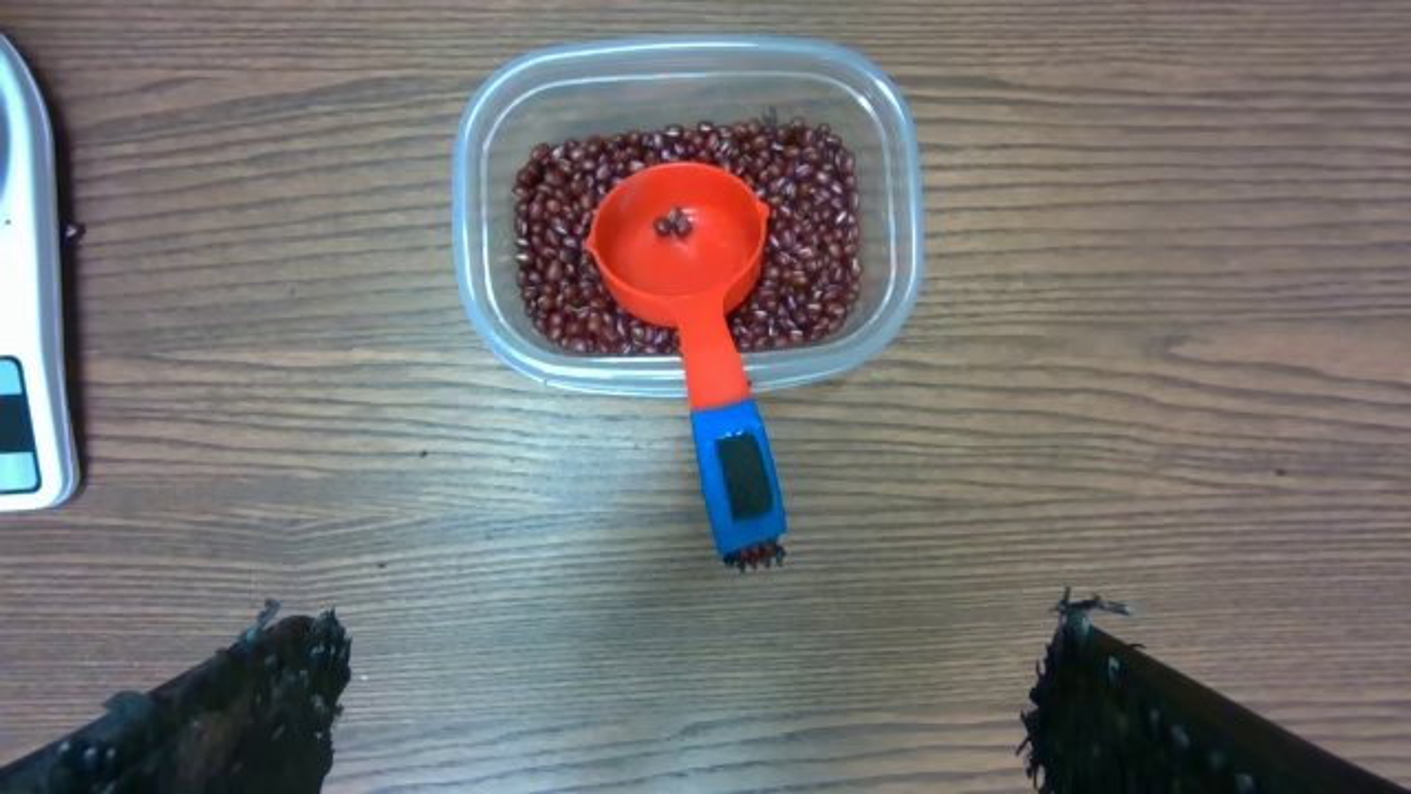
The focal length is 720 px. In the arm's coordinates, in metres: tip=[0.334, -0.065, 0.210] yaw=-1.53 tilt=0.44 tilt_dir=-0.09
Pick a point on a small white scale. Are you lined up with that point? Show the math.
Small white scale: pixel (36, 433)
Spot straight below the gripper: (672, 478)
Gap right in the image ~ -0.255 m
Gap up in the image ~ 0.018 m
Image right, in the arm's axes = (cos(yaw), sin(yaw)) = (cos(-1.53), sin(-1.53)) = (0.041, -0.999)
Image up, in the arm's axes = (-sin(yaw), cos(yaw)) = (0.999, 0.041)
Move = gap right * image right + gap up * image up = -0.255 * (0.041, -0.999) + 0.018 * (0.999, 0.041) = (0.008, 0.255) m
New position = tip + move = (0.334, -0.065) + (0.008, 0.255) = (0.342, 0.190) m
Length of the move = sqrt(0.008**2 + 0.255**2) = 0.255 m
Lined up (within 0.02 m)? 0.255 >= 0.02, so no
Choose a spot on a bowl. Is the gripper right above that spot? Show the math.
Bowl: pixel (605, 89)
Spot straight below the gripper: (672, 478)
Gap right in the image ~ -0.026 m
Gap up in the image ~ 0.144 m
Image right, in the arm's axes = (cos(yaw), sin(yaw)) = (cos(-1.53), sin(-1.53)) = (0.041, -0.999)
Image up, in the arm's axes = (-sin(yaw), cos(yaw)) = (0.999, 0.041)
Move = gap right * image right + gap up * image up = -0.026 * (0.041, -0.999) + 0.144 * (0.999, 0.041) = (0.143, 0.032) m
New position = tip + move = (0.334, -0.065) + (0.143, 0.032) = (0.477, -0.033) m
Length of the move = sqrt(0.143**2 + 0.032**2) = 0.147 m
Lined up (within 0.02 m)? 0.147 >= 0.02, so no
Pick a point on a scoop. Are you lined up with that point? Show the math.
Scoop: pixel (677, 279)
Spot straight below the gripper: (672, 478)
Gap right in the image ~ 0.001 m
Gap up in the image ~ 0.079 m
Image right, in the arm's axes = (cos(yaw), sin(yaw)) = (cos(-1.53), sin(-1.53)) = (0.041, -0.999)
Image up, in the arm's axes = (-sin(yaw), cos(yaw)) = (0.999, 0.041)
Move = gap right * image right + gap up * image up = 0.001 * (0.041, -0.999) + 0.079 * (0.999, 0.041) = (0.079, 0.002) m
New position = tip + move = (0.334, -0.065) + (0.079, 0.002) = (0.413, -0.063) m
Length of the move = sqrt(0.079**2 + 0.002**2) = 0.079 m
Lined up (within 0.02 m)? 0.079 >= 0.02, so no
